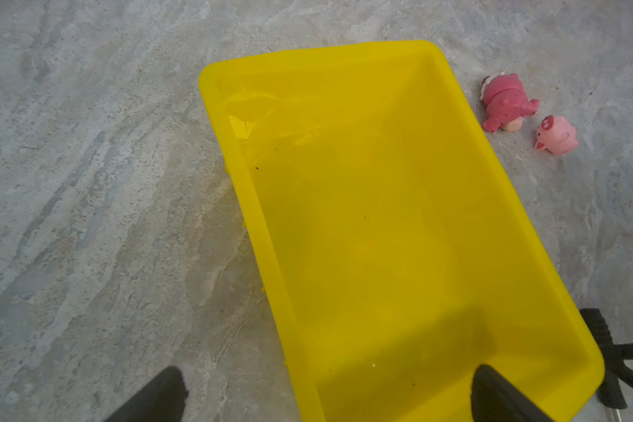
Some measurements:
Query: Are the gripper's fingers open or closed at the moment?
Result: Open
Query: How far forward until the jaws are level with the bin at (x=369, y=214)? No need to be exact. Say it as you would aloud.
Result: Sixteen centimetres.
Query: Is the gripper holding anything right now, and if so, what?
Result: No, nothing
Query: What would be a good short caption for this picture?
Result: Empty yellow bin beside two pink toys
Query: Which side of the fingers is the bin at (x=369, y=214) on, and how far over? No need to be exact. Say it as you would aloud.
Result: Four centimetres to the right.
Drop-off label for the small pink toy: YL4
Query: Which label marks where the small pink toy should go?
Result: YL4
